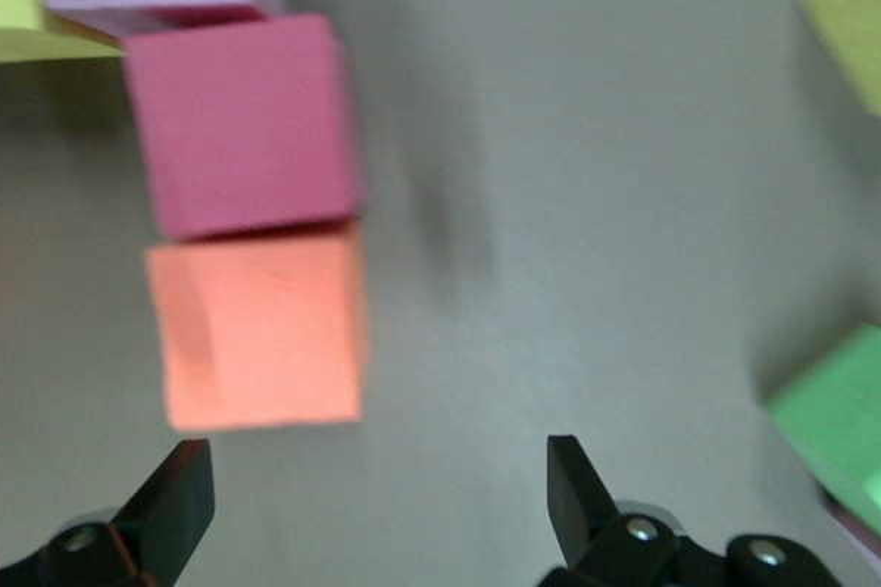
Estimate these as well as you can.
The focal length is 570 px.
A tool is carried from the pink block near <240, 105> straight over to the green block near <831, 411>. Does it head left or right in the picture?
right
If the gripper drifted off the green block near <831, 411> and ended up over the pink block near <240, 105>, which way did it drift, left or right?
left
